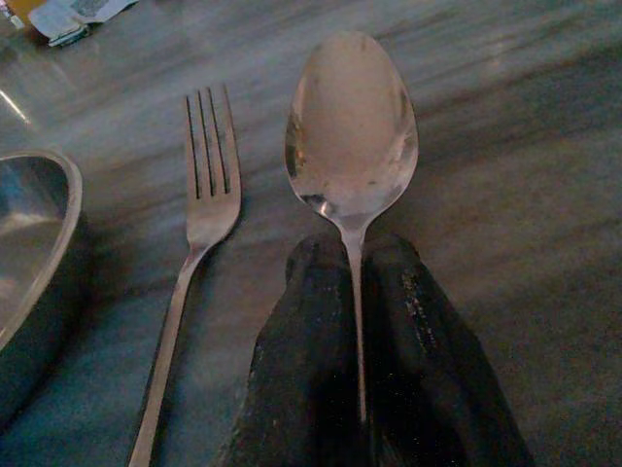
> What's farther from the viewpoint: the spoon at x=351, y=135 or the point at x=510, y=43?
point at x=510, y=43
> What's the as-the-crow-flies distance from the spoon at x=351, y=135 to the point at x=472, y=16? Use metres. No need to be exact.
0.12
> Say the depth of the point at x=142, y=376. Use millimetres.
107
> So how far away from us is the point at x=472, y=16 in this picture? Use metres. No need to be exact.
0.19
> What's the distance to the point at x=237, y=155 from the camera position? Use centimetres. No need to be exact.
16
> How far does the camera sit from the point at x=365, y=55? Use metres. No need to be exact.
0.12
